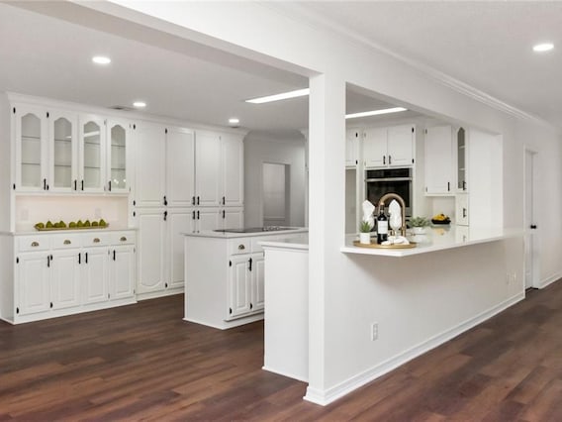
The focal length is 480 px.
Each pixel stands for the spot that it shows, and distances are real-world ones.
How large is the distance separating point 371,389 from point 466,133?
3.89 metres

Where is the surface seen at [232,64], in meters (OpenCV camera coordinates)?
(-0.31, -0.93, 3.07)

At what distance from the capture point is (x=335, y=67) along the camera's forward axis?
3.17m

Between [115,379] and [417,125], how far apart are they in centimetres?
479

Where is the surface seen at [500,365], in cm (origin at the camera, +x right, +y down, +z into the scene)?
(170, 119, 380)

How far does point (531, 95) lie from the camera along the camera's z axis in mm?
5168

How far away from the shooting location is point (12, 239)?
16.2 feet

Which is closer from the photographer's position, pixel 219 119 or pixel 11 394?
pixel 11 394

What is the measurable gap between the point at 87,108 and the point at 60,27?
2.60 m

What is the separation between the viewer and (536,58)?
3842mm

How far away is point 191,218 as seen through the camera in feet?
22.4

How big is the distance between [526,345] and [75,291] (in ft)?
15.1

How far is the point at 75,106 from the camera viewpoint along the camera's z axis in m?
5.45

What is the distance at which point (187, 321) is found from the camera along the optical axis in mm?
5071

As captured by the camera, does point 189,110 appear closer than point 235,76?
No

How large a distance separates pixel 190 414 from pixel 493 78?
3777mm

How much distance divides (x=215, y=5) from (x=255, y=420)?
2.26 m

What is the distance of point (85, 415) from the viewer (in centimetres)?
280

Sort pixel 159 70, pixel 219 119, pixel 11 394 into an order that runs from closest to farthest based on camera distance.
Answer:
1. pixel 11 394
2. pixel 159 70
3. pixel 219 119

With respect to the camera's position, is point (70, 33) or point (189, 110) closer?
point (70, 33)

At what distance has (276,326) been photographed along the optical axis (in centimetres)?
362

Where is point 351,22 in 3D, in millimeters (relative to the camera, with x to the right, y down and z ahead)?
(440, -1174, 3029)

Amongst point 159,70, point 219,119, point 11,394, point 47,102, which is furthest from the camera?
point 219,119
